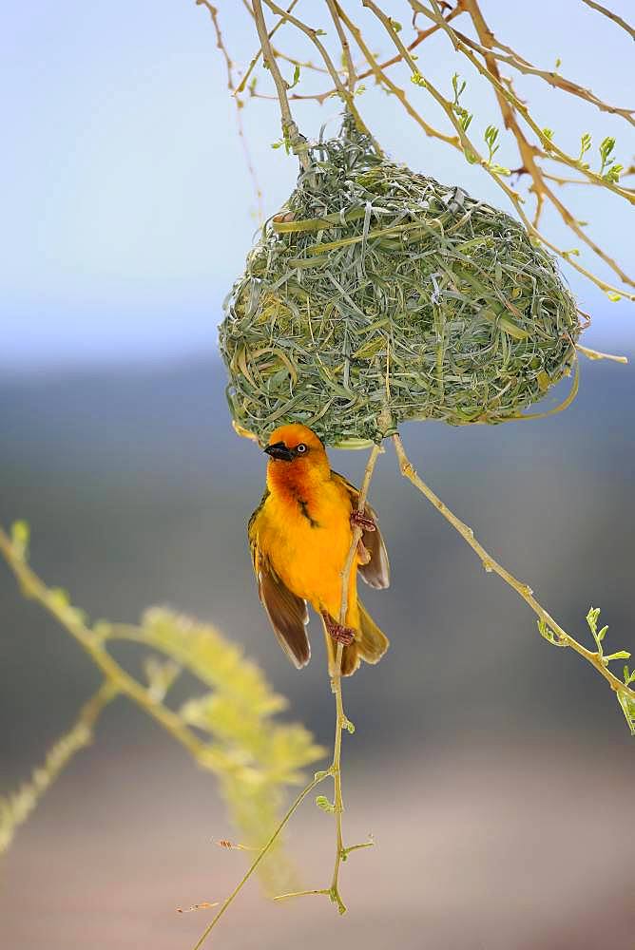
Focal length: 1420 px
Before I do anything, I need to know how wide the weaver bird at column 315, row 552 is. About 82 mm
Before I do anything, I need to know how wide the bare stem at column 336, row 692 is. About 4 mm
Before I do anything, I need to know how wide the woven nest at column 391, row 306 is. About 198 mm
